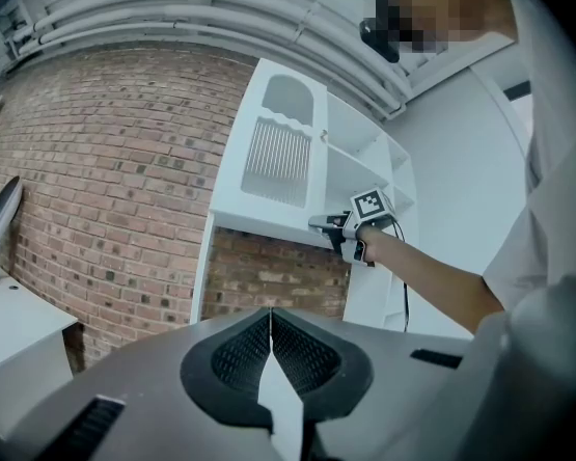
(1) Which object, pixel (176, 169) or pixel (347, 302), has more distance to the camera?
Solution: Pixel (347, 302).
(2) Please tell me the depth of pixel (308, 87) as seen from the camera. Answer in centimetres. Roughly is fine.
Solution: 50 centimetres.
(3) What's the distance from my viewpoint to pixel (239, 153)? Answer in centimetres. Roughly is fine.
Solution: 36 centimetres.
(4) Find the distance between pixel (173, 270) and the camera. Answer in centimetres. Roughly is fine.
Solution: 52 centimetres.
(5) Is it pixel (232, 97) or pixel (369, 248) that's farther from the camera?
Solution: Pixel (232, 97).
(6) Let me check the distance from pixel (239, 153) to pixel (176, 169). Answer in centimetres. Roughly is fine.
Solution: 41 centimetres.
